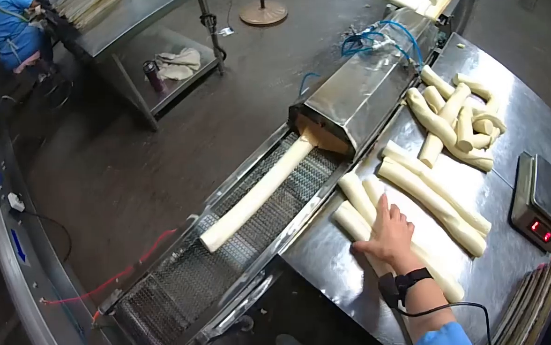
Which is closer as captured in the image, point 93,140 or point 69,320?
point 69,320

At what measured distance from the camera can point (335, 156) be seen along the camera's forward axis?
2.507 ft

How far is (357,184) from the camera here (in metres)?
0.678

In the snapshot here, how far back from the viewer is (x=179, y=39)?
1873mm

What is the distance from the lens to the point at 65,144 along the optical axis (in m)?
1.759

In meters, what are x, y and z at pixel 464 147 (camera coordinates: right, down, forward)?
(0.538, -0.069, 0.685)

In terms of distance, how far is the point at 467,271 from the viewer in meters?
0.593

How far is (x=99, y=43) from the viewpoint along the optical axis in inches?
40.91

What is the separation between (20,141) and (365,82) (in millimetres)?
2637

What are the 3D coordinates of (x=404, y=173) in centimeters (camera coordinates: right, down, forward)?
(32.9, 0.2, 68.0)

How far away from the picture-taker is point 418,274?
17.45 inches

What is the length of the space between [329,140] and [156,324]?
61.3 cm

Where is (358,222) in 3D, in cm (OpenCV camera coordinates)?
(18.7, 11.2, 62.4)

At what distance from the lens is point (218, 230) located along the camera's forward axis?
62.8 centimetres

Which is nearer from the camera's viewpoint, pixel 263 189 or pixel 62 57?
pixel 263 189

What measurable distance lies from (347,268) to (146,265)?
0.486 metres

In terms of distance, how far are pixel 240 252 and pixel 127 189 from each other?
1.199 metres

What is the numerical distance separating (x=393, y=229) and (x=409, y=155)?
0.799 ft

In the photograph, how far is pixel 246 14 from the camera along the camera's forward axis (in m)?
2.114

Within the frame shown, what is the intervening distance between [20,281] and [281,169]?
0.831 m
